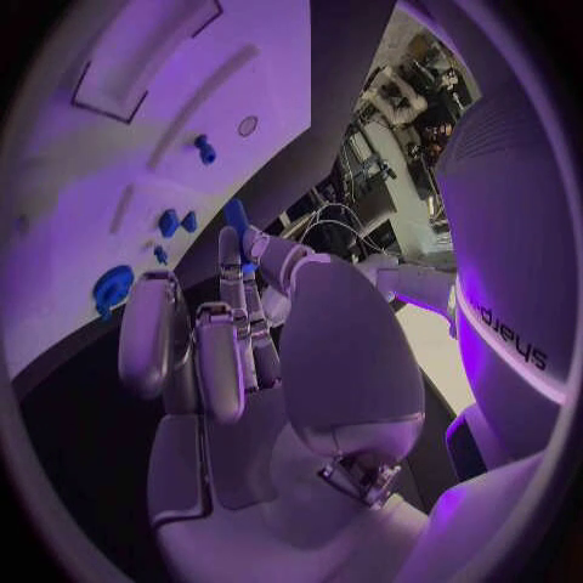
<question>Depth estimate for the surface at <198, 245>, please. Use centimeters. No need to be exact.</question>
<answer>32cm</answer>
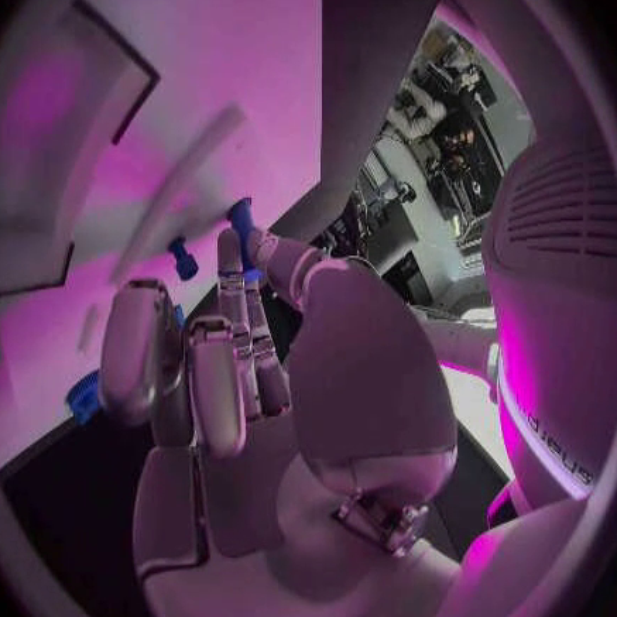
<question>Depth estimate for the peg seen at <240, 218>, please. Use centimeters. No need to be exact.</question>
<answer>12cm</answer>
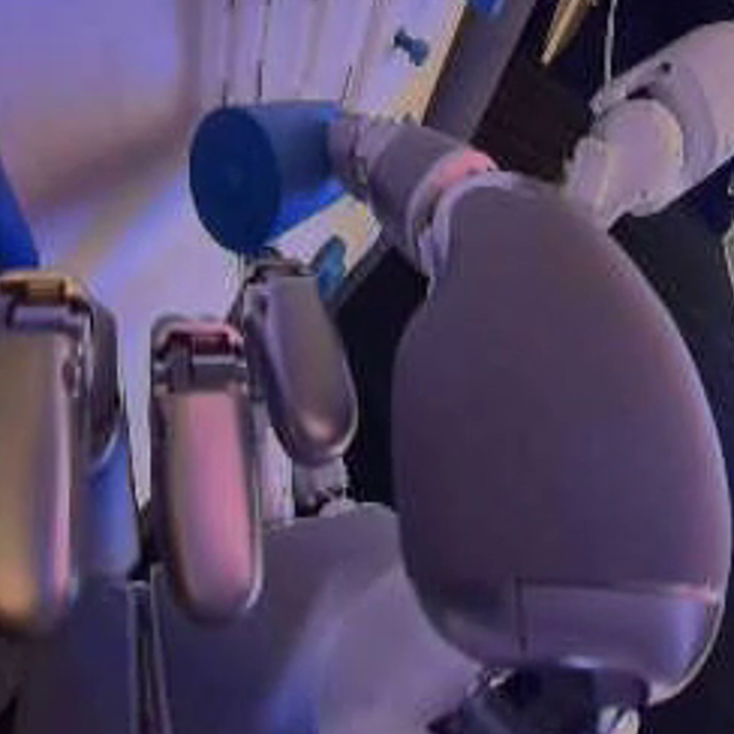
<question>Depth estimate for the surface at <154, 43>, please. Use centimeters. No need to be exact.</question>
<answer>9cm</answer>
